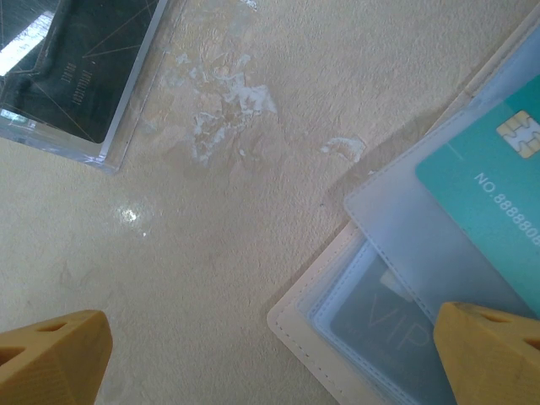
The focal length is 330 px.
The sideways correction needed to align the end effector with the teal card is 6 cm right.
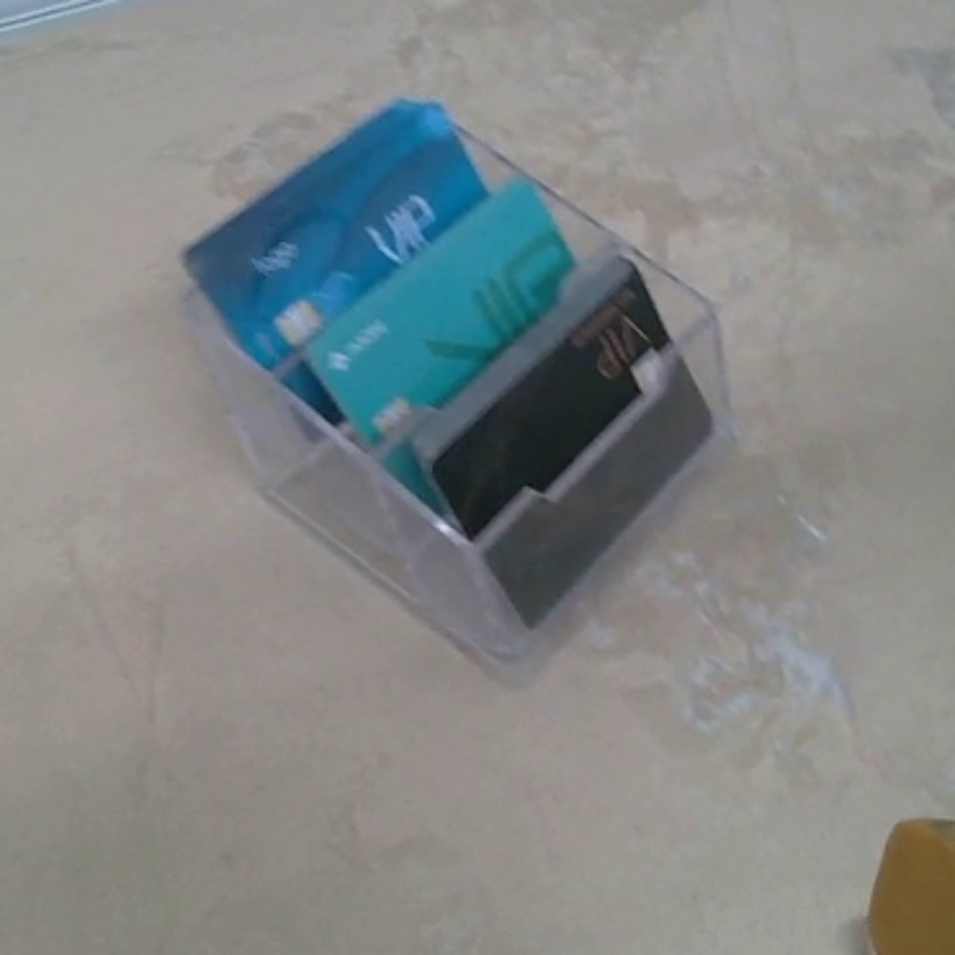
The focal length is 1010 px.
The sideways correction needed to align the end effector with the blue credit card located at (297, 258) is 2 cm left.
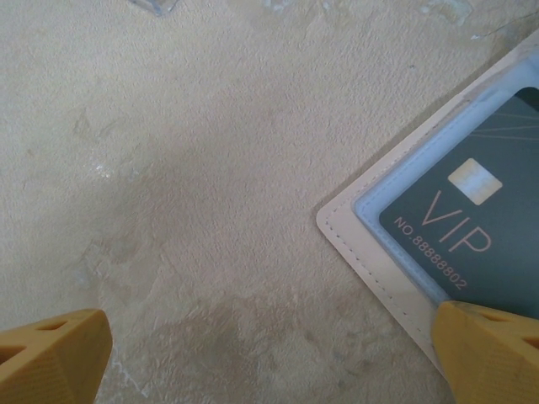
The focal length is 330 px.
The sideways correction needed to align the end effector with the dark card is 6 cm right.
